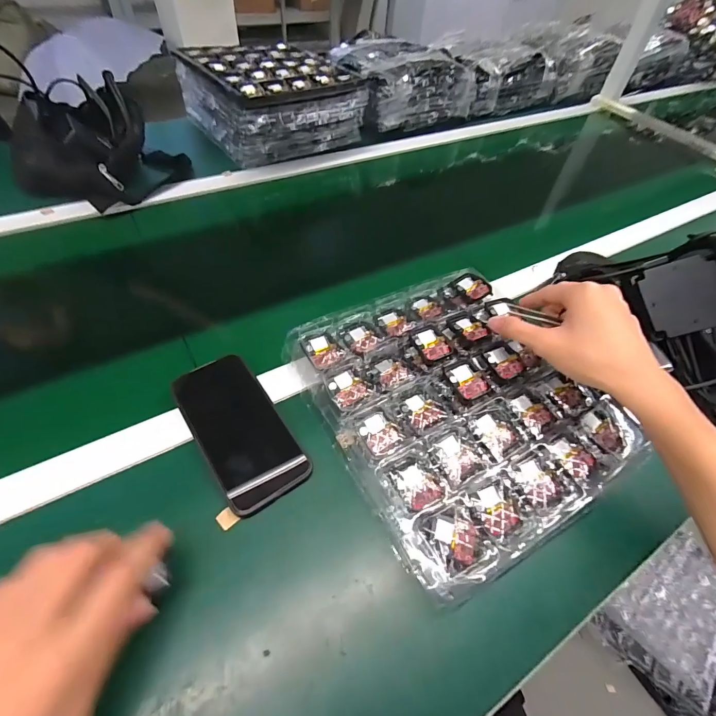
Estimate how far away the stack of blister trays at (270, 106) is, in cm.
76.0
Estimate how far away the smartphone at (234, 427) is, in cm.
37.0
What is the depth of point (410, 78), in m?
0.83
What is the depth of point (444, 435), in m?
0.38
